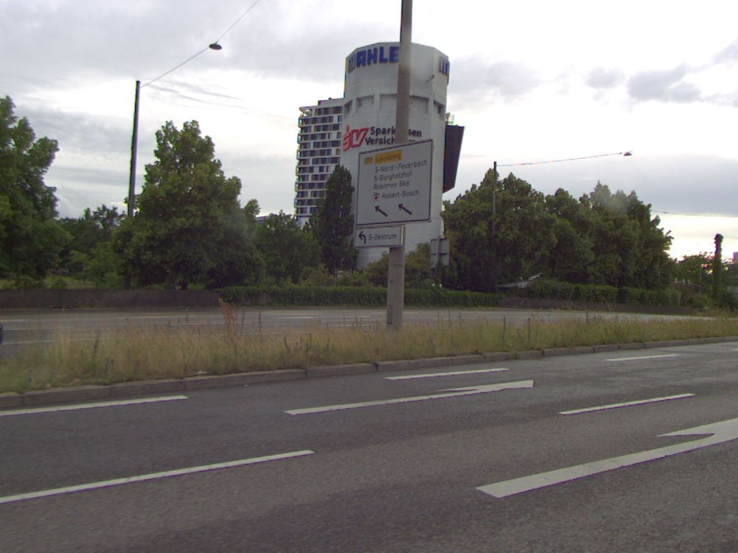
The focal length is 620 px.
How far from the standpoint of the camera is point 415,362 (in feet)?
38.1

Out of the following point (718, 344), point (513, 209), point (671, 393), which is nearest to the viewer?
point (671, 393)

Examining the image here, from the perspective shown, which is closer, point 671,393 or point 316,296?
point 671,393

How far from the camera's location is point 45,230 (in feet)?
90.7

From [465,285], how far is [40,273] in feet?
91.8

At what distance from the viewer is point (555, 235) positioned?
59641mm

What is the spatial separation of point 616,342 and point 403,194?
7084mm

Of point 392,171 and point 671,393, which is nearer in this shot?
point 671,393

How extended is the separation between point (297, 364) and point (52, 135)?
25.3 meters

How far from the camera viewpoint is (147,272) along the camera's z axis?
110 feet

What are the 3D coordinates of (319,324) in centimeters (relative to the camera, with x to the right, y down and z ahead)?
(-101, 92, 1212)

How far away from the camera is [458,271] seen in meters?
47.1

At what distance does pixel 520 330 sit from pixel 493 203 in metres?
37.2

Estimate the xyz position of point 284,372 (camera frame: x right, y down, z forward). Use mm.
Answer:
(-1389, 1502, 10002)

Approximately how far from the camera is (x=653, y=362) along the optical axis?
39.0 feet

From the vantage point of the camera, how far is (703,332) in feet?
67.8

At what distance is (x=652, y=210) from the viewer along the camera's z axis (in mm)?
72784

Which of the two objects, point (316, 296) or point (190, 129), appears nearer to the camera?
point (190, 129)

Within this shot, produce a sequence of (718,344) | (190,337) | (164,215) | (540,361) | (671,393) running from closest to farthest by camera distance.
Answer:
(671,393)
(190,337)
(540,361)
(718,344)
(164,215)

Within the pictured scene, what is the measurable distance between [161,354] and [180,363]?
0.87 m

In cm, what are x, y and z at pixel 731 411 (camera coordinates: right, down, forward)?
(415, 149, 738)

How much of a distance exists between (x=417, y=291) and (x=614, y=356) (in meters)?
28.2

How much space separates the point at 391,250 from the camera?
42.0 metres
